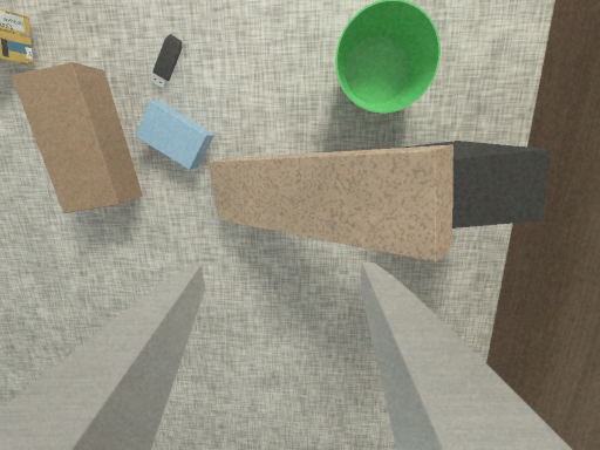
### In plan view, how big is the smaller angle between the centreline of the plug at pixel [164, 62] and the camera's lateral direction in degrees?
60 degrees

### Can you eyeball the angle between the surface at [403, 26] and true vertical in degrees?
11 degrees

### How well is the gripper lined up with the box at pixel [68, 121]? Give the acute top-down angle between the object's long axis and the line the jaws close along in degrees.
82 degrees

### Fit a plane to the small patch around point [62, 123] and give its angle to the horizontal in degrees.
0 degrees

